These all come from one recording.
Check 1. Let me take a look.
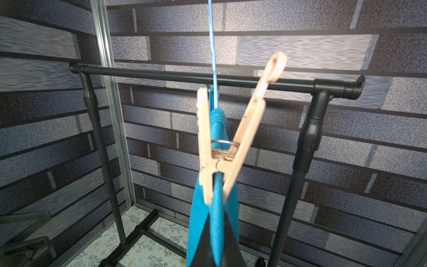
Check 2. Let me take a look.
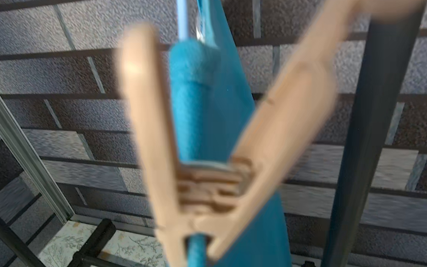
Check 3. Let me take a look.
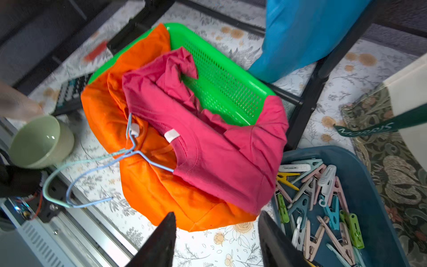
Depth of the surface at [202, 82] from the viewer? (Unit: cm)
About 40.9 centimeters.
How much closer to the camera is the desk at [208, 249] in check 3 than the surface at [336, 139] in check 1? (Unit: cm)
19.6 centimeters.
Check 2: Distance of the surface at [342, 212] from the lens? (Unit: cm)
About 18.0 centimeters.
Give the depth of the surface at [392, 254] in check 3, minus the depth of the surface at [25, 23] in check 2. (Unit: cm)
-29.1 centimeters.
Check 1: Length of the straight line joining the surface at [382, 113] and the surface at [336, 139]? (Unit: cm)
About 12.5 centimeters.
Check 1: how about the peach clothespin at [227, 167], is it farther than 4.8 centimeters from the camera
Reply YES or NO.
YES.
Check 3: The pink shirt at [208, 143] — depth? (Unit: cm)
About 26.1 centimeters.
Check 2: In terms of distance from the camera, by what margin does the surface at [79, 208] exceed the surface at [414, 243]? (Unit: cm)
About 31.6 centimeters.
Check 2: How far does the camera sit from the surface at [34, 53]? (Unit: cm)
About 54.8 centimeters.
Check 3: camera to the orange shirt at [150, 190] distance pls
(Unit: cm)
About 22.1 centimeters.
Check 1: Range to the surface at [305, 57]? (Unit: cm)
About 45.4 centimeters.
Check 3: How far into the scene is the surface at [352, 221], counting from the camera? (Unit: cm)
About 25.8 centimeters.
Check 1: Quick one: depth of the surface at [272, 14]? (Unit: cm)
About 45.1 centimeters.
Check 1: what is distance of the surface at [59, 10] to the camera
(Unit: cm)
About 50.1 centimeters.
